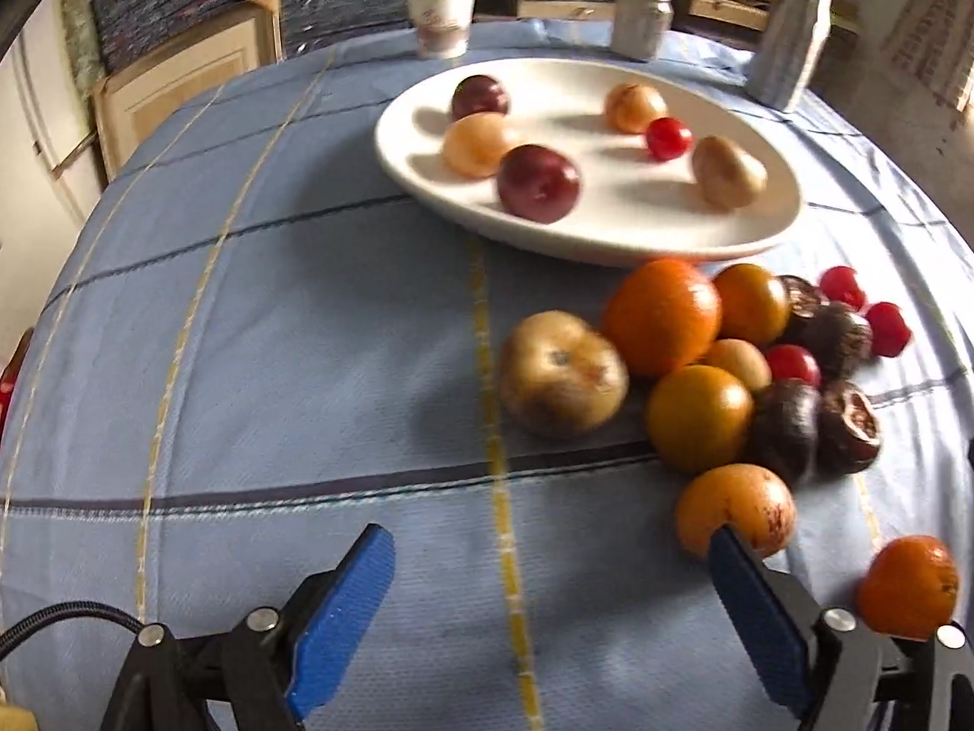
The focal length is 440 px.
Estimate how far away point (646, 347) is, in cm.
14.9
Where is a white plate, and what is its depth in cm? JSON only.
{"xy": [637, 209], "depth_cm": 21.4}
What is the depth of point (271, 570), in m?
0.125
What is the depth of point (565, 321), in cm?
14.7
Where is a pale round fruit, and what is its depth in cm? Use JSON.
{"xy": [562, 379], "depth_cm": 13.8}
